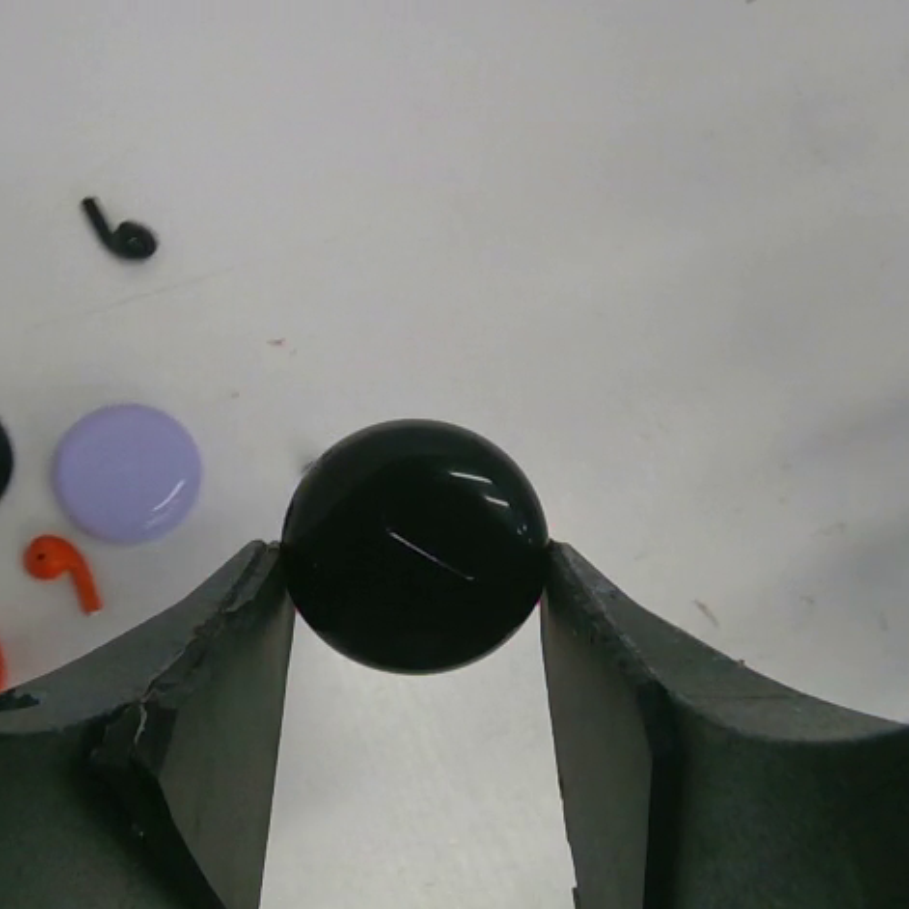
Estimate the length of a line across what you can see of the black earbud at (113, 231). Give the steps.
True size: about 2.8 cm
Edges: (87, 217), (153, 253)
Size in pixels = sqrt((153 - 87)^2 + (253 - 217)^2) = 75 px
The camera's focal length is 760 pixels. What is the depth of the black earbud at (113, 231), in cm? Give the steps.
Distance from the camera = focal length * true size / size in pixels = 760 * 2.8 / 75 = 28.4 cm
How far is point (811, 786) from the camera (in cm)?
4.6
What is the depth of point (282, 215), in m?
0.313
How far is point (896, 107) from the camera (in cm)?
43.8
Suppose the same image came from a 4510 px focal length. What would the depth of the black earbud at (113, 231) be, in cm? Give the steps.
Distance from the camera = focal length * true size / size in pixels = 4510 * 2.8 / 75 = 168.4 cm
